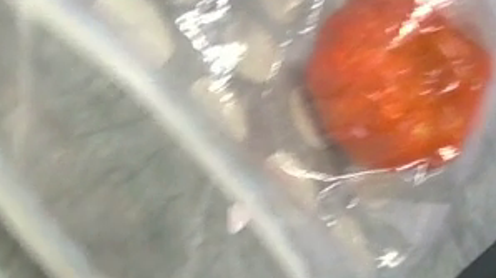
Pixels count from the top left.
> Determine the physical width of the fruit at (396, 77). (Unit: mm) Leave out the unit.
77
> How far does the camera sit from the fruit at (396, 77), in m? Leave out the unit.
0.260
